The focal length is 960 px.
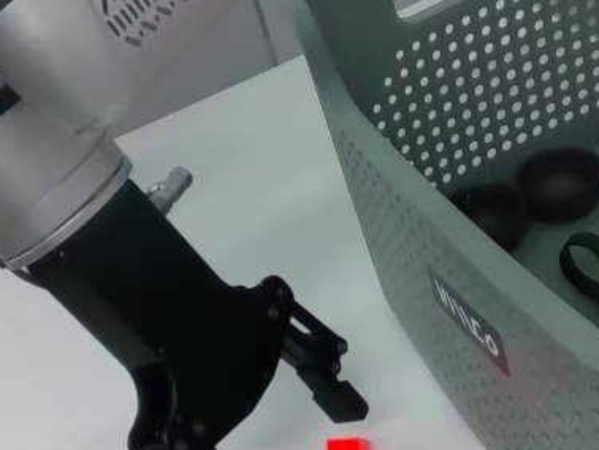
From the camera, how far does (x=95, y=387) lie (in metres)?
0.53

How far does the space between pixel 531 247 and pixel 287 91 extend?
0.28m

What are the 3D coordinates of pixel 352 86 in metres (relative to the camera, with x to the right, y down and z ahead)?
(0.026, -0.068, 0.474)

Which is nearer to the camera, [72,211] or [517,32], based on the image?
[72,211]

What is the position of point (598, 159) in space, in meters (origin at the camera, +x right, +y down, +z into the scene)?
(0.161, -0.036, 0.515)

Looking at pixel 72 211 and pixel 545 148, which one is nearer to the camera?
pixel 72 211

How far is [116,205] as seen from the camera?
30.9cm

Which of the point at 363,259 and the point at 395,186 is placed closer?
the point at 395,186

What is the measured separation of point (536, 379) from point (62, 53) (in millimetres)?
176

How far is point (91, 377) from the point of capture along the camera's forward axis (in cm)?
53.2

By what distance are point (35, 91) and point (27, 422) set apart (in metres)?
0.28

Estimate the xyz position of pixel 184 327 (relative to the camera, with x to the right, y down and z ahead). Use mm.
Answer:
(-39, 35, 327)

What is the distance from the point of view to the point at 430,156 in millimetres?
516

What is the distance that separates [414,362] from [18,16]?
0.887ft

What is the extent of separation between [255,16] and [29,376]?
40.1 cm

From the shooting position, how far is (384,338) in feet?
1.61

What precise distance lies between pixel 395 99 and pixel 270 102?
0.24 meters

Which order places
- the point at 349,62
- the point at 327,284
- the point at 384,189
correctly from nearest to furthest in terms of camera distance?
the point at 384,189, the point at 349,62, the point at 327,284

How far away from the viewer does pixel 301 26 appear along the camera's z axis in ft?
1.22

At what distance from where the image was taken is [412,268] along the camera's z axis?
1.264ft

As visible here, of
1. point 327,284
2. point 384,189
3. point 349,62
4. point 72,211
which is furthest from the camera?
point 327,284

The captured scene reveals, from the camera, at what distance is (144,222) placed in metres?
0.32

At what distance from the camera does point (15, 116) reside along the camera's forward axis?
0.29m
